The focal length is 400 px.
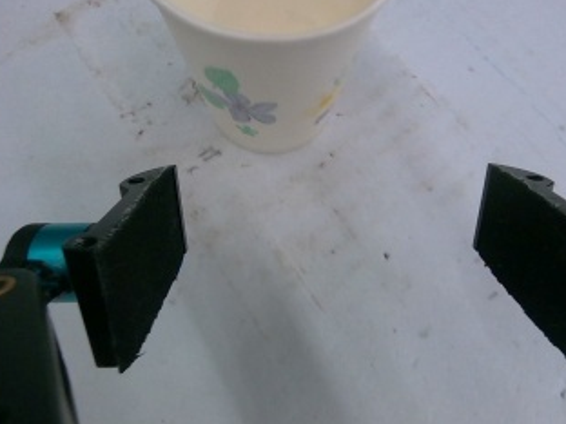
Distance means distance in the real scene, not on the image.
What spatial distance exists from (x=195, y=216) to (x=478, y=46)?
6.14 inches

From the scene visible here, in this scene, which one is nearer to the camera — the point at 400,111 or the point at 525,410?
the point at 525,410

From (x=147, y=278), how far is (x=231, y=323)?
0.219ft

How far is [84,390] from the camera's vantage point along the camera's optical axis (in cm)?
13.9

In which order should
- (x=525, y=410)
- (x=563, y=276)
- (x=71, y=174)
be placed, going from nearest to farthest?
(x=563, y=276)
(x=525, y=410)
(x=71, y=174)

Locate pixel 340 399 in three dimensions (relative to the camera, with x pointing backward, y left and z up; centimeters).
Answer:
(-14.0, -2.1, -6.7)

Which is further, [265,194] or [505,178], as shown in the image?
[265,194]

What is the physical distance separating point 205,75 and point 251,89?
1.5cm

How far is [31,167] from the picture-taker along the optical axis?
0.16 m

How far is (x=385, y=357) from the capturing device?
0.474ft

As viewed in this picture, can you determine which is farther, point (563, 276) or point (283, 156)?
point (283, 156)

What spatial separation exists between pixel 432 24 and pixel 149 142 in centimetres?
14.5

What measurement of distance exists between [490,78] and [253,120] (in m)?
0.12

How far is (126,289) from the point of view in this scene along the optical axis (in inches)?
3.03

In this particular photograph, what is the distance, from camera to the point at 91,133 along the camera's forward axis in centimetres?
16.6

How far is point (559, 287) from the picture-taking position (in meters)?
0.08

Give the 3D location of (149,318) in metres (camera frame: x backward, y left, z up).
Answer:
(-0.084, 0.028, -0.022)

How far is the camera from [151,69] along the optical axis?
17.6 cm

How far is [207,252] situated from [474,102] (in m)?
0.14

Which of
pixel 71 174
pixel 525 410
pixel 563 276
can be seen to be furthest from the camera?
pixel 71 174

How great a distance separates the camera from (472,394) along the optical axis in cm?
14.2

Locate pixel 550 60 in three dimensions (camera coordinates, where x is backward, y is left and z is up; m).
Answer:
(-0.185, -0.131, 0.074)

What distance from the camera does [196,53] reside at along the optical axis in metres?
0.11
